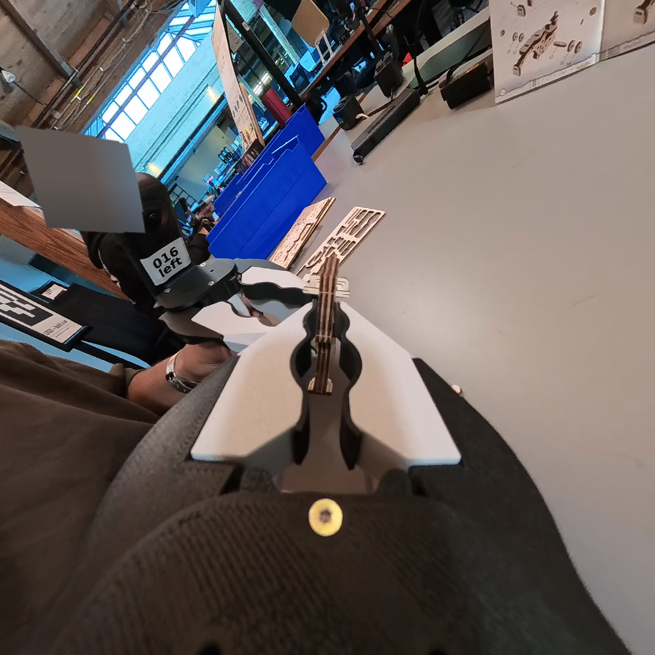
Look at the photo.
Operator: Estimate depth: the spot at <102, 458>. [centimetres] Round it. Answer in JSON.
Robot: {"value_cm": 22}
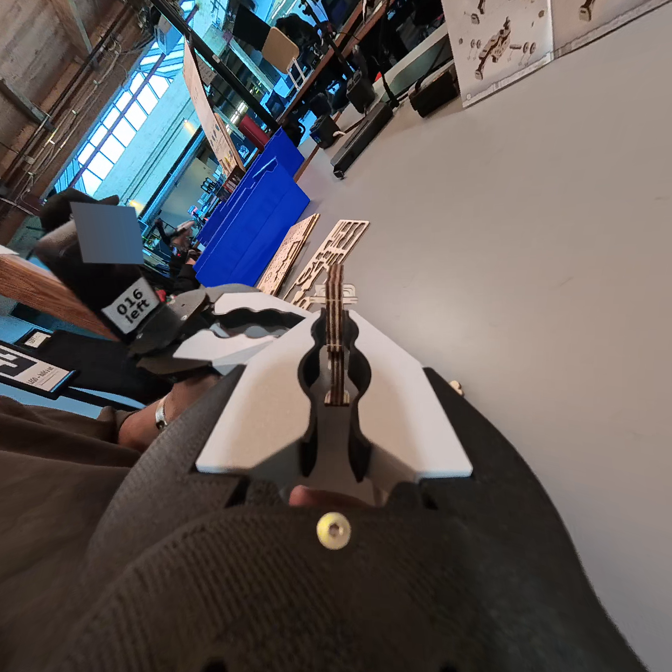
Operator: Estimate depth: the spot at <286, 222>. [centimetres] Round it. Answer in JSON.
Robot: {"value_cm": 59}
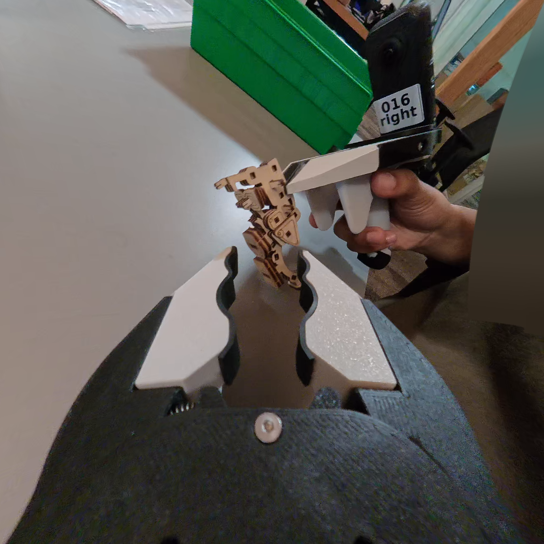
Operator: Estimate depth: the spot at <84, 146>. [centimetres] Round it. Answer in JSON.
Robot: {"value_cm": 18}
